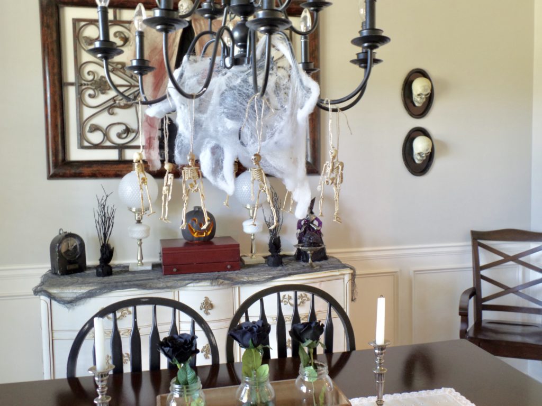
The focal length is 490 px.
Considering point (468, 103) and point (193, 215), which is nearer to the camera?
point (193, 215)

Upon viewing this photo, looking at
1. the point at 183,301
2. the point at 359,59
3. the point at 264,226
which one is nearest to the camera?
the point at 359,59

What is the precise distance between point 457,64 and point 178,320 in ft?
6.98

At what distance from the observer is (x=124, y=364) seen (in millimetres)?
2150

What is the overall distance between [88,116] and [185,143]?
1.90 ft

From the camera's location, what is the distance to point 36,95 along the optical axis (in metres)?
2.41

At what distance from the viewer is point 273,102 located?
1461 mm

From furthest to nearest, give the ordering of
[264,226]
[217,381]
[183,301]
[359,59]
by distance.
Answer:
[264,226] > [183,301] > [217,381] > [359,59]

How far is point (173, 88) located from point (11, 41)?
1460mm

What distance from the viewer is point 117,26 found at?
243 centimetres

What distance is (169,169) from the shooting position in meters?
1.24

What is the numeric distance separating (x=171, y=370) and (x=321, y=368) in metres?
0.57

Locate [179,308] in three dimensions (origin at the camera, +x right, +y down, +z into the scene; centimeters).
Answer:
(-31, 36, 165)

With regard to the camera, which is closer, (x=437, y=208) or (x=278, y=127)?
(x=278, y=127)

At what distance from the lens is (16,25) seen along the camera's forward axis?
2.37 metres

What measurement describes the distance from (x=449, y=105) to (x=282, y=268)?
56.4 inches

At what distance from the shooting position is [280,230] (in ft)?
8.79

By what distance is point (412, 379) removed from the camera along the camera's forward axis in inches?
56.9

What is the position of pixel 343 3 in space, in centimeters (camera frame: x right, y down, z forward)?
(40, -110, 270)

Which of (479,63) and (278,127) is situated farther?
(479,63)

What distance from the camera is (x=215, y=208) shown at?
2609mm

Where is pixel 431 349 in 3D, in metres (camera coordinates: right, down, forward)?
(0.54, 0.49, 1.65)

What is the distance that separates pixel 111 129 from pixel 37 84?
41 cm
